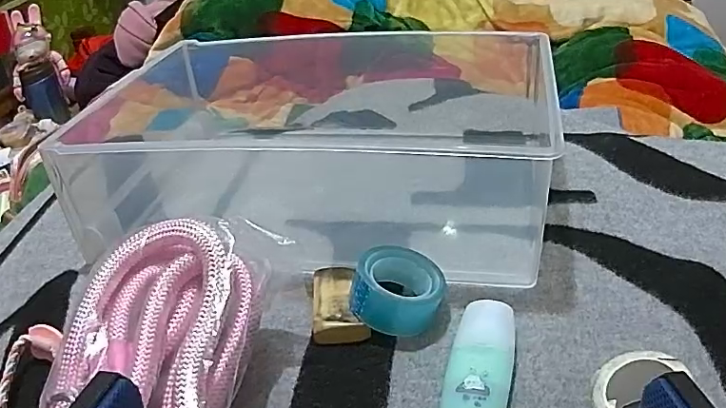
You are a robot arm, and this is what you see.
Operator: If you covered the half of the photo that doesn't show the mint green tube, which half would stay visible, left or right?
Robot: right
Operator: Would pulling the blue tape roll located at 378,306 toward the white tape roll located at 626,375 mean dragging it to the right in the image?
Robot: yes
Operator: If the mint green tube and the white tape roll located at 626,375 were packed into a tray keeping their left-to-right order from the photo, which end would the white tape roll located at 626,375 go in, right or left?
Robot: right
